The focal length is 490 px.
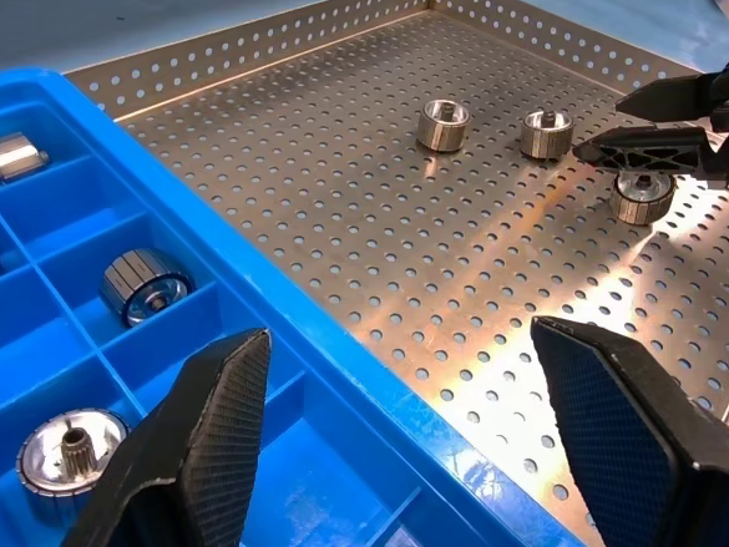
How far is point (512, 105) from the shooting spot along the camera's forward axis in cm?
42.3

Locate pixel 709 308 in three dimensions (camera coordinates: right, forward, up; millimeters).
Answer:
(200, 286, -20)

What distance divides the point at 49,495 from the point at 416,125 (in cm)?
33.2

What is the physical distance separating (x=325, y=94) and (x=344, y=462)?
11.99 inches

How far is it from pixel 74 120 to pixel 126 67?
5.18 inches

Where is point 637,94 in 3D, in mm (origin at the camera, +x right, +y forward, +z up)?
(192, 344, 126)

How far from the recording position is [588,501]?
84 millimetres

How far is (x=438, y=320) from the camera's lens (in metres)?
0.266

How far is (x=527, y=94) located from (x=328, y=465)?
37.1 centimetres

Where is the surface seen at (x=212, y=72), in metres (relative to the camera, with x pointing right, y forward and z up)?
(-0.127, 0.403, 0.167)

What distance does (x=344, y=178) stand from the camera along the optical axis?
33.5 cm

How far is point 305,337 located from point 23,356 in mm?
139

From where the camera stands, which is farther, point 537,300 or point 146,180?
point 537,300

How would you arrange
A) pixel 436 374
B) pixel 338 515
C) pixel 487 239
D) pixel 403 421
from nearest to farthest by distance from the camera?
1. pixel 403 421
2. pixel 338 515
3. pixel 436 374
4. pixel 487 239

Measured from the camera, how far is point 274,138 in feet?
1.175

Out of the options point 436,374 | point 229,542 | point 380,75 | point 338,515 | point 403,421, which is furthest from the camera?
point 380,75

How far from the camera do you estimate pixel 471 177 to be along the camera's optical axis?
1.146 feet

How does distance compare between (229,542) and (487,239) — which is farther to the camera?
(487,239)

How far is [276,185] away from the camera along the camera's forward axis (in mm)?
325

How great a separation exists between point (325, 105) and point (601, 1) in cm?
45.9

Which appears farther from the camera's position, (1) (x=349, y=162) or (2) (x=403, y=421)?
(1) (x=349, y=162)

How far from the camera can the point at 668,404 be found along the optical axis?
6.9cm

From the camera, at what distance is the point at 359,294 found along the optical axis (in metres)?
0.271
